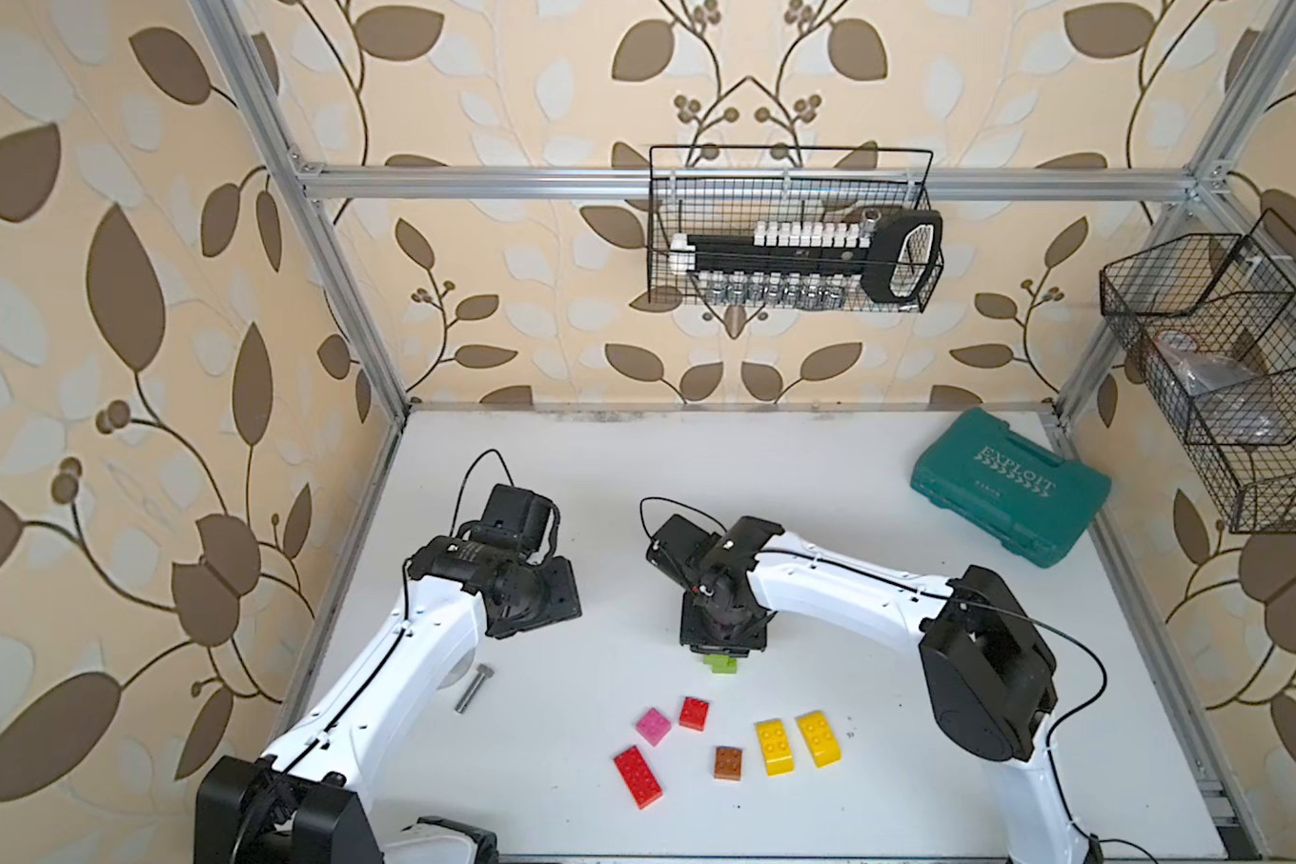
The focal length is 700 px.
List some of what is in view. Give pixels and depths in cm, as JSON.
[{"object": "green plastic tool case", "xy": [1017, 492], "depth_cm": 105.1}, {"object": "orange lego brick", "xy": [727, 761], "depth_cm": 83.5}, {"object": "long red lego", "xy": [636, 773], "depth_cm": 82.9}, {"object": "pink lego brick", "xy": [654, 727], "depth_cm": 86.5}, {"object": "steel bolt", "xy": [481, 672], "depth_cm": 91.5}, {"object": "small red lego brick", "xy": [693, 713], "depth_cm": 87.1}]
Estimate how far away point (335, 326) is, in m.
1.086
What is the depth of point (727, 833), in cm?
82.7
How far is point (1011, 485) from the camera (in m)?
1.057
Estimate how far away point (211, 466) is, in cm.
79.9
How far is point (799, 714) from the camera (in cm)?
89.6
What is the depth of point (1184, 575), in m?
0.976
